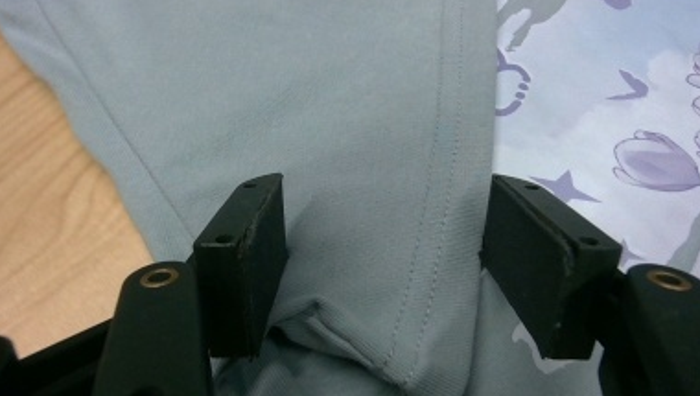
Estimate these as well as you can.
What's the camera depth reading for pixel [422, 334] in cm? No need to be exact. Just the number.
9
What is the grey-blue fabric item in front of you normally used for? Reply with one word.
Wearing
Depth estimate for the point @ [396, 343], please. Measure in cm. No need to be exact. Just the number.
8
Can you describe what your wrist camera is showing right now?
A grey-blue piece of fabric with stitched seams lies on a light wooden surface, with a pale area printed with purple and grey shapes on the right. Two black gripper fingers reach in from the bottom of the view, with a fold of the fabric near the left one.
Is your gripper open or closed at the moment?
My gripper is open.
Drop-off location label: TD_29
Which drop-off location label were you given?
TD_29
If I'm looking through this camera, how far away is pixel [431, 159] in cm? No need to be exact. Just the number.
10
